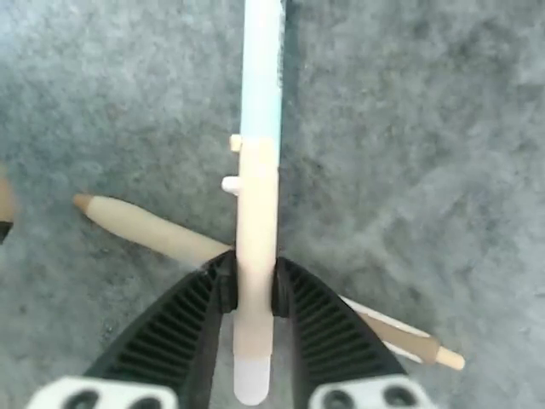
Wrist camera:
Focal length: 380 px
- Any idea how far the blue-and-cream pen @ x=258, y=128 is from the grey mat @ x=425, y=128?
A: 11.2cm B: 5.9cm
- B
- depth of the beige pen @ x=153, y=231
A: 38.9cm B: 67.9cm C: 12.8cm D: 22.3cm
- C
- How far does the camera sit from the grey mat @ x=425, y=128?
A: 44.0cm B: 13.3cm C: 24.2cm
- B
